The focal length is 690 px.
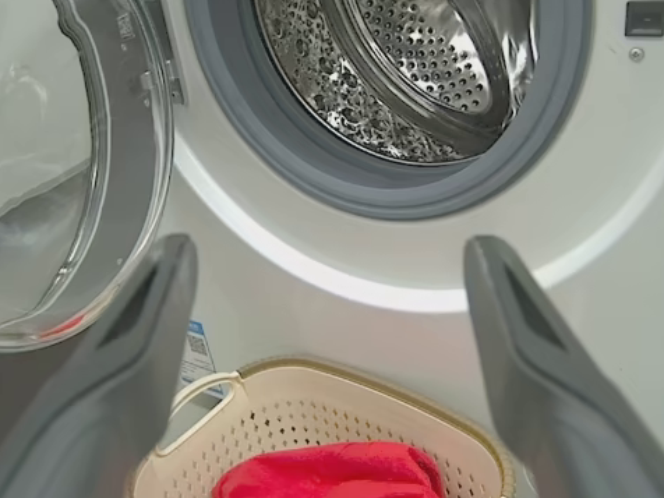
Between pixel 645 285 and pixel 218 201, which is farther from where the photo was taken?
pixel 218 201

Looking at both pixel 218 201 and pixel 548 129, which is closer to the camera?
pixel 548 129

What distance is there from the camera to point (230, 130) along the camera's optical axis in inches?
24.11

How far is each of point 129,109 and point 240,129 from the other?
10.0 centimetres

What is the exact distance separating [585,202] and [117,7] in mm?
384

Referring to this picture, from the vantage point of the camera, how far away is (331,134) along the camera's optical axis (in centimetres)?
60.3

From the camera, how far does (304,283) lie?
655mm

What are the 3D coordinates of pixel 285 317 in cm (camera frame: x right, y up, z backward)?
(-5.0, -7.0, -69.3)

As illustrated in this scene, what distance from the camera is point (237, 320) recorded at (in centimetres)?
74.0

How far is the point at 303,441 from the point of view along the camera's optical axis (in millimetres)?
728

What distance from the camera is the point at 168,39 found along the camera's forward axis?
1.905 ft

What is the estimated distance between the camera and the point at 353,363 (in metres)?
0.68

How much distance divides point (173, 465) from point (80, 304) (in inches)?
10.01

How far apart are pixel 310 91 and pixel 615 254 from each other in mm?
280

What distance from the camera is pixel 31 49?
442mm

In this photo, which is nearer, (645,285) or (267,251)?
(645,285)

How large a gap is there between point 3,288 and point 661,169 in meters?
0.43

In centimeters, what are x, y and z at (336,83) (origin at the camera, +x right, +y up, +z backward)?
(0.2, 14.1, -57.8)

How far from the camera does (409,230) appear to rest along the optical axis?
59.8 cm

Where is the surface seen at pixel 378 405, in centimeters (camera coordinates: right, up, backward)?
(4.3, -15.1, -66.2)

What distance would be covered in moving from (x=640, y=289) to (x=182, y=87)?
0.41m
